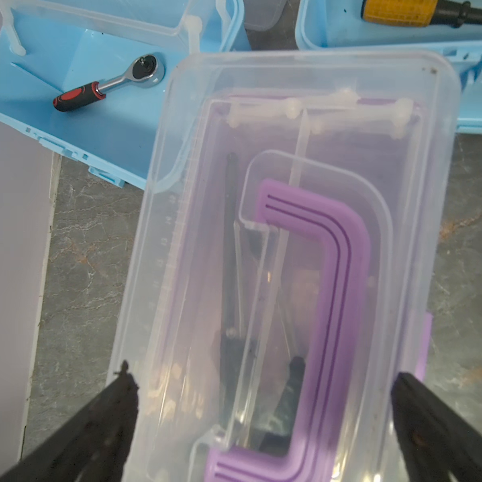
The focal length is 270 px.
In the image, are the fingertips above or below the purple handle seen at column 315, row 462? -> above
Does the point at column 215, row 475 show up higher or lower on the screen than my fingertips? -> lower
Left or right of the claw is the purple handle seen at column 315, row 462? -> right
